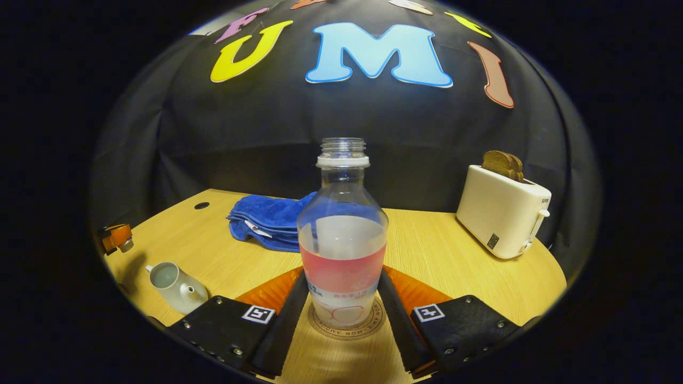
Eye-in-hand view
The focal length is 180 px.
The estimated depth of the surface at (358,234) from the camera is 9 centimeters.
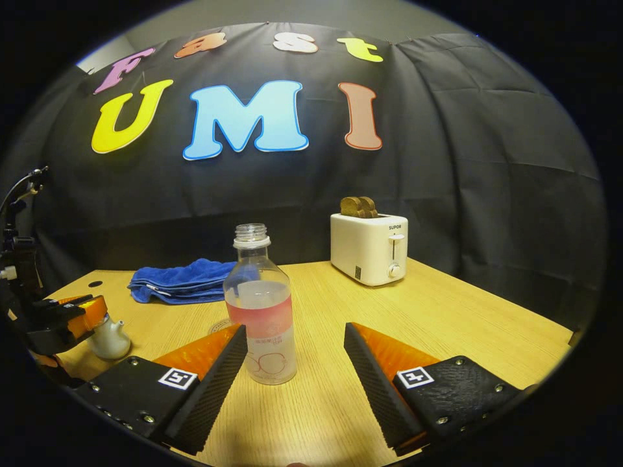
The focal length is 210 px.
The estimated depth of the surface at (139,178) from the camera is 47 centimeters.
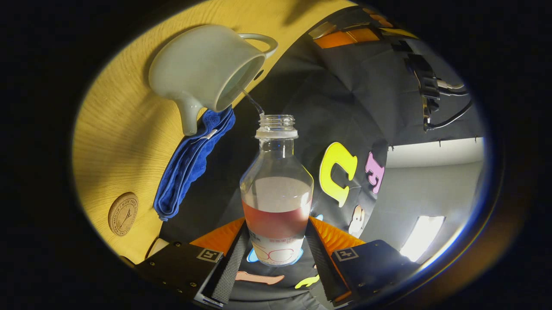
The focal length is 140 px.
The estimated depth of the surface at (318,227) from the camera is 11 centimeters.
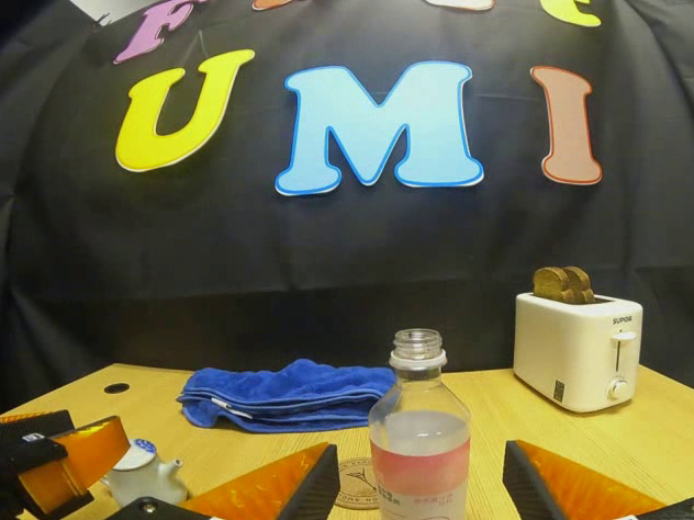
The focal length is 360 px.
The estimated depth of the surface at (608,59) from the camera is 55 centimeters.
